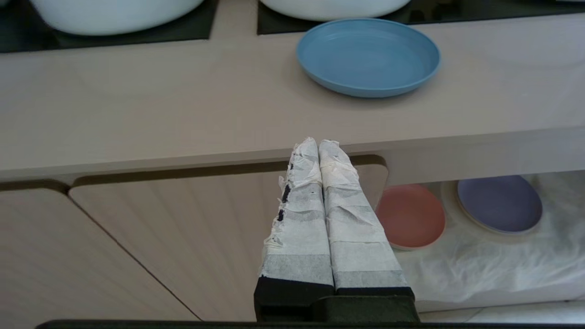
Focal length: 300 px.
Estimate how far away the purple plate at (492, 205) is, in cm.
73.2
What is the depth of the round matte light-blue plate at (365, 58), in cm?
40.5
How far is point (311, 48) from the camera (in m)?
0.447
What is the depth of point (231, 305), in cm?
71.2
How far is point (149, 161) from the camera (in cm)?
33.9
